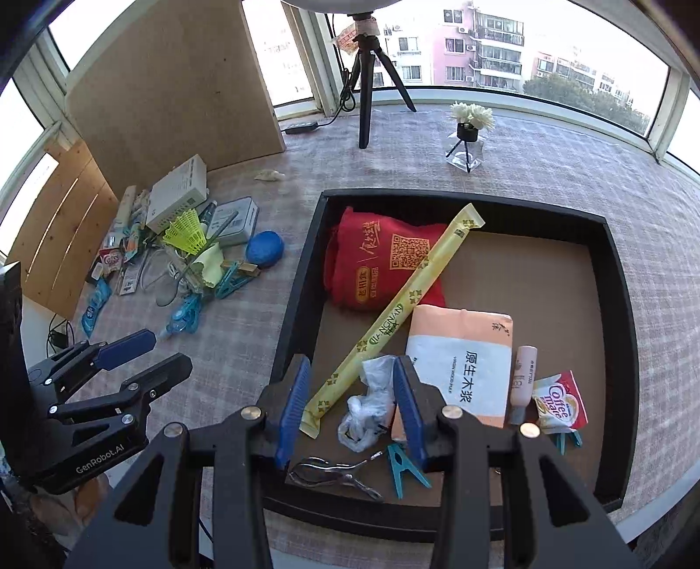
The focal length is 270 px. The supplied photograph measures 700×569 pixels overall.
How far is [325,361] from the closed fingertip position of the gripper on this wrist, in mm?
129

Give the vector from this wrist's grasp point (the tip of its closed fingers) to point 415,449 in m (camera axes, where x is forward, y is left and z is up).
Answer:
(-0.058, -0.019, -0.012)

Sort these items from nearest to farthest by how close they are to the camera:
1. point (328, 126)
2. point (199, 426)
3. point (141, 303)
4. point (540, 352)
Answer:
point (540, 352) → point (199, 426) → point (141, 303) → point (328, 126)

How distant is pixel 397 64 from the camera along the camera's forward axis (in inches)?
15.00

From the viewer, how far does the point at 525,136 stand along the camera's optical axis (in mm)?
344

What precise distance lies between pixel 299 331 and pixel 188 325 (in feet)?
0.566

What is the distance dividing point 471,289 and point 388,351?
0.344 ft

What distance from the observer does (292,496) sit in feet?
0.576

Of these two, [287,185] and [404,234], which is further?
[287,185]

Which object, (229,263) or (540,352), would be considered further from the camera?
(229,263)

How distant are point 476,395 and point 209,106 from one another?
0.550m

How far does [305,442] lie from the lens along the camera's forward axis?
221mm

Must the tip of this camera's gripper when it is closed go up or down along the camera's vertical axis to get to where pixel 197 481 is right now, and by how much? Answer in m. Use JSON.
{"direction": "down", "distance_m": 0.021}

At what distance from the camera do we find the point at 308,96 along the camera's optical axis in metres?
0.457

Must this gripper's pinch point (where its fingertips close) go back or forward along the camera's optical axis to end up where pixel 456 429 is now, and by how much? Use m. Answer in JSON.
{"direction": "back", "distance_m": 0.061}

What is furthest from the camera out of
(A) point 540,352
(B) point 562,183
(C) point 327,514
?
(B) point 562,183

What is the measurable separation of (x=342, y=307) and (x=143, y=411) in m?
0.204

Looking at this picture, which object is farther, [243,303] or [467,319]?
[243,303]

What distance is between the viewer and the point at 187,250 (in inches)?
12.23

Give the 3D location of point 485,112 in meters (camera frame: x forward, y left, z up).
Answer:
(0.252, -0.169, 0.225)

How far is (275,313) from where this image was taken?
28.7 cm

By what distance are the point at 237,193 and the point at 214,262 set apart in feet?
0.509

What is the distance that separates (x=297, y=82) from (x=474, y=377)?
0.591m

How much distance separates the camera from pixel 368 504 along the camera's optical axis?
0.180 m

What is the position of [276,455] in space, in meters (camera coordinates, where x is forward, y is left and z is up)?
(0.064, 0.021, -0.047)

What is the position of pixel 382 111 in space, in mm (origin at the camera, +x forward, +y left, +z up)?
(427, -60, 341)

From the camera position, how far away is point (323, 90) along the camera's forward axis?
15.62 inches
